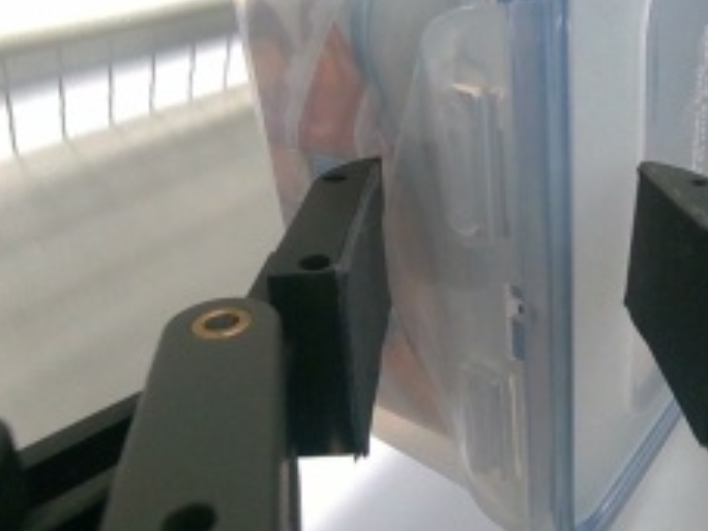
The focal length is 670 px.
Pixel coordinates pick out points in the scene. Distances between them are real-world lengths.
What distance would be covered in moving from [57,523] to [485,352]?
78 mm

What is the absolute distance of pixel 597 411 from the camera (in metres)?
0.135

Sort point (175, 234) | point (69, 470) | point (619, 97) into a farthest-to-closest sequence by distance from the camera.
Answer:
point (175, 234) → point (619, 97) → point (69, 470)

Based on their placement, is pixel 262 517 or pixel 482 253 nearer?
pixel 262 517

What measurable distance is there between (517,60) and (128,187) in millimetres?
302

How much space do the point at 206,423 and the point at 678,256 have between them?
65 millimetres

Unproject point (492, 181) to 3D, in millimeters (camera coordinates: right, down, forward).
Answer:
(22, -13, 106)

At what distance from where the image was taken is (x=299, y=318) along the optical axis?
0.273 feet

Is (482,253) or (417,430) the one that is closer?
(482,253)

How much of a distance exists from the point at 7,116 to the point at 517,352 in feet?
1.117

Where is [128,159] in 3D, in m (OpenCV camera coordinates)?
(-0.116, -0.056, 0.376)

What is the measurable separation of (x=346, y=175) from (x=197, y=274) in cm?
24.6

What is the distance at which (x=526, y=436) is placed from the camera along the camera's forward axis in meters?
0.129

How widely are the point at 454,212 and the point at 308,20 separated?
49 mm

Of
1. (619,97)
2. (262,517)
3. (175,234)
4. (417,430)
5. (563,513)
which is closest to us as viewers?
(262,517)

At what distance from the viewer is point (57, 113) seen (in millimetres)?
386

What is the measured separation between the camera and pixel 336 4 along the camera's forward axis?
0.123 meters

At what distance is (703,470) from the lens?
364 mm

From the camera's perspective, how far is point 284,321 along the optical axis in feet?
0.274

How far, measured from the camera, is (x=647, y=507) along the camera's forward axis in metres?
0.341

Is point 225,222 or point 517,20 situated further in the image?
point 225,222

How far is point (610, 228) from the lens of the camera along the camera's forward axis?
0.120 m

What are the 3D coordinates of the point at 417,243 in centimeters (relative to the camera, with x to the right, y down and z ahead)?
(1.3, -0.4, 13.0)
